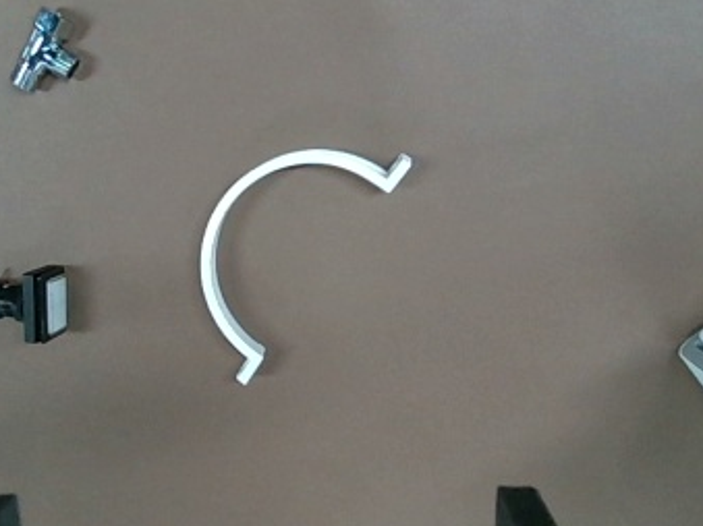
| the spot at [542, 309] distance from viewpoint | 23 inches |
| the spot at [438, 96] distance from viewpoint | 22 inches |
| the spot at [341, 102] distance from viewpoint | 22 inches |
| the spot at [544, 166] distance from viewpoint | 22 inches |
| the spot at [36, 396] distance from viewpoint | 23 inches |
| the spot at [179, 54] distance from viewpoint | 21 inches |
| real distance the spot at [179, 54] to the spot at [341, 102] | 5 inches |
